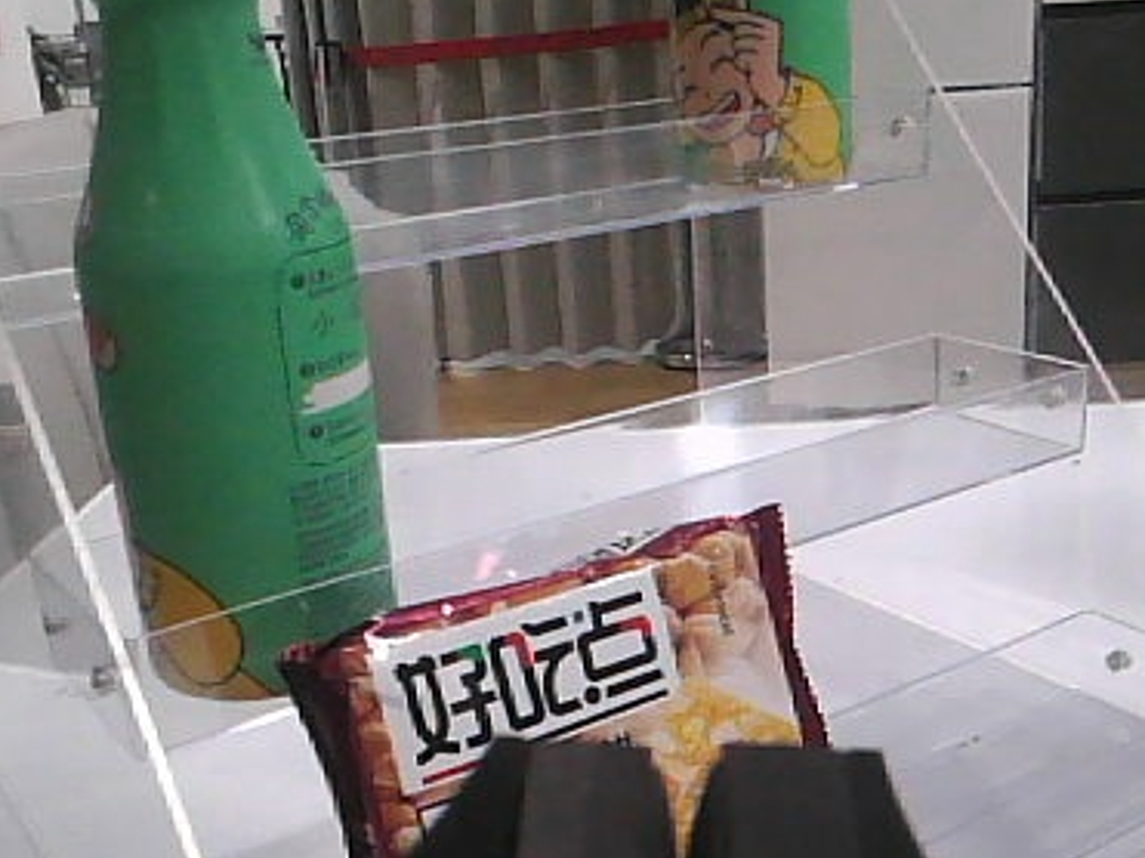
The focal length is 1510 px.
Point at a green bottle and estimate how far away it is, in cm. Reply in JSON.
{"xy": [226, 334], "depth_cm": 35.3}
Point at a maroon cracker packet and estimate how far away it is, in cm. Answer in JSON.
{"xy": [566, 705], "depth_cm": 37.2}
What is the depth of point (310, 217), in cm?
35.9
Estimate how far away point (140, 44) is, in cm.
34.3
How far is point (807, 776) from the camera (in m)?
0.107
